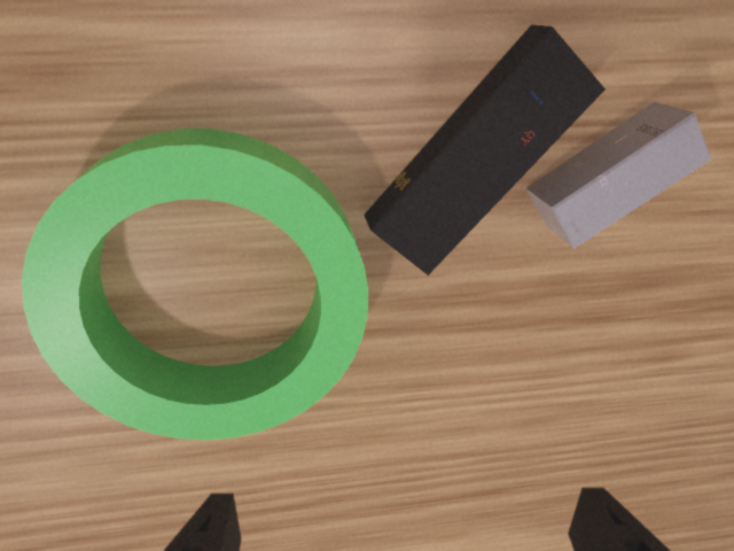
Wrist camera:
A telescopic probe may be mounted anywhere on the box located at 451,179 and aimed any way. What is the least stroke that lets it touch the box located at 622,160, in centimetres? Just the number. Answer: 1.3
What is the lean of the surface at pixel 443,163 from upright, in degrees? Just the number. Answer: 89
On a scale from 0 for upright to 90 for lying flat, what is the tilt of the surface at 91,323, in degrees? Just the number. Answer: 0
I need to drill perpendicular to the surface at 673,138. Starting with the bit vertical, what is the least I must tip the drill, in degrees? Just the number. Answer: 1
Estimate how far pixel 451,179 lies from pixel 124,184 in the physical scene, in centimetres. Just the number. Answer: 10.0
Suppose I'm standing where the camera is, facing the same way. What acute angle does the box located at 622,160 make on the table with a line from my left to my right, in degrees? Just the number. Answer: 34
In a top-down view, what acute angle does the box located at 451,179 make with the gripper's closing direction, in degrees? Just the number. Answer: 49
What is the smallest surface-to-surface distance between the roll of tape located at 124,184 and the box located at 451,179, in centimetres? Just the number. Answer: 0.6
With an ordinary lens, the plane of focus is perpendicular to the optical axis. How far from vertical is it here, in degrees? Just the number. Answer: 63
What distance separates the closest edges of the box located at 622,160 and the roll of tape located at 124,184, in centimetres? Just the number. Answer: 6.5
